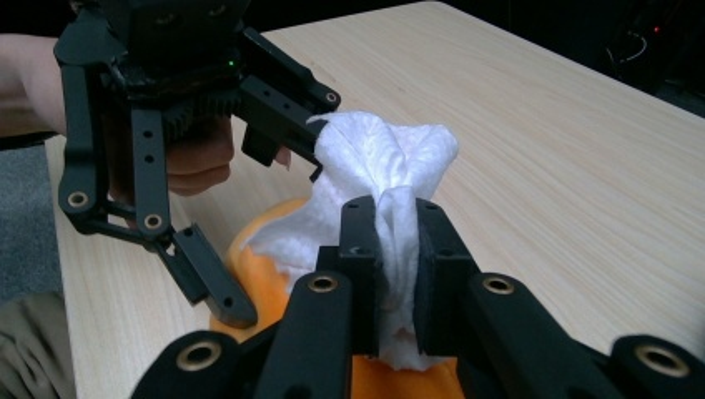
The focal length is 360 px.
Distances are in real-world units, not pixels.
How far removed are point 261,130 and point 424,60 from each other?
1.207 feet

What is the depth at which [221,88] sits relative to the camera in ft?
0.504

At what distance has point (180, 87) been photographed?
0.140 metres

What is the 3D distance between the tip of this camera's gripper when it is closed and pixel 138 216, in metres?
0.079

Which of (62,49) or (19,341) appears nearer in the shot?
(62,49)

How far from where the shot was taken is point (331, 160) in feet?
0.354

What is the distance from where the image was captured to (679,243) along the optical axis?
0.890 ft

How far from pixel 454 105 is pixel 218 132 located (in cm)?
29.0

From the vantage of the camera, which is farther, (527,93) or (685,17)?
(685,17)

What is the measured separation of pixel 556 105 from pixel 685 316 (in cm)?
25.5

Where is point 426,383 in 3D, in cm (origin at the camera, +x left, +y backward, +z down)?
(-1.8, -8.5, 4.4)

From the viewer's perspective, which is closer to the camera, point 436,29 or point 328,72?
point 328,72

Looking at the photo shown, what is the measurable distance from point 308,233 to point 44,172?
1568 millimetres

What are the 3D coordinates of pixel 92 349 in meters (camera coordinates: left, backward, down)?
(0.145, -0.201, 0.084)

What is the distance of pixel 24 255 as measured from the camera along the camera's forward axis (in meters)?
1.019

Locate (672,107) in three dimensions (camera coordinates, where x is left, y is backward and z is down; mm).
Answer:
(-371, -415, -107)

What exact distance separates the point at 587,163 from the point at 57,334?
0.491m

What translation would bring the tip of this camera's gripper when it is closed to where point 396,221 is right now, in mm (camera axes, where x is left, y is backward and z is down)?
(-2, 25, -1)

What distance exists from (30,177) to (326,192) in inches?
61.96

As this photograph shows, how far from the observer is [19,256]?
1.016 m

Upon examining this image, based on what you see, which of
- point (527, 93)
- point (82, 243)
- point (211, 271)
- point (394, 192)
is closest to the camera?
point (394, 192)

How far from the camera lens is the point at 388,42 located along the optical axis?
0.511 m

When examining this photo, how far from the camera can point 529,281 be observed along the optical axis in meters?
0.242

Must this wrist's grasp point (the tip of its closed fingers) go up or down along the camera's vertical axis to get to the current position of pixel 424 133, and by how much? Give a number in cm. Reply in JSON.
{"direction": "up", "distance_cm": 2.7}

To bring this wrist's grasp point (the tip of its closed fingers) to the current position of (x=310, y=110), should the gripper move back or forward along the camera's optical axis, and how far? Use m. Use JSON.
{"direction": "forward", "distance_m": 0.057}

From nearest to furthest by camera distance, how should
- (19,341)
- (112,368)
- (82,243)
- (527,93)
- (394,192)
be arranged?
(394,192) → (112,368) → (82,243) → (19,341) → (527,93)

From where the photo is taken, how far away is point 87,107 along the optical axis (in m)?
0.125
